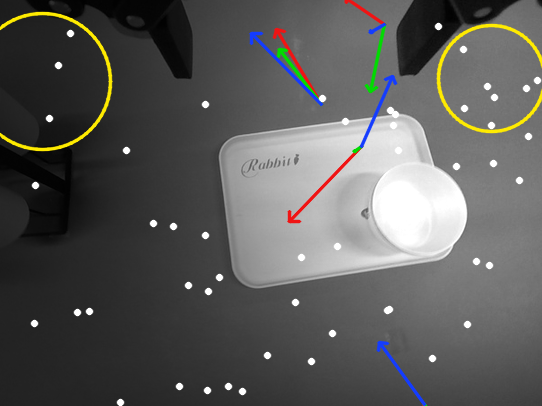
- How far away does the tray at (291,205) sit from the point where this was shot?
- 49.5 centimetres.
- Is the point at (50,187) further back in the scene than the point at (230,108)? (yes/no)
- No.
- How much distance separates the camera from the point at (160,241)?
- 48.3 centimetres.
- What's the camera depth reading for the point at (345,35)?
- 57.1 centimetres.
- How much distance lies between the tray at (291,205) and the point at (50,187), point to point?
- 32.5 centimetres.
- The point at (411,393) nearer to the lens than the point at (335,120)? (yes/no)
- Yes.
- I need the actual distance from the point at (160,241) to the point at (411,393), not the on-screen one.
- 38.4 centimetres.
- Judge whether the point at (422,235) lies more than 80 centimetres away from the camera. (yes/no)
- No.
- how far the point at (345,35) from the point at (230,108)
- 23.1 centimetres.
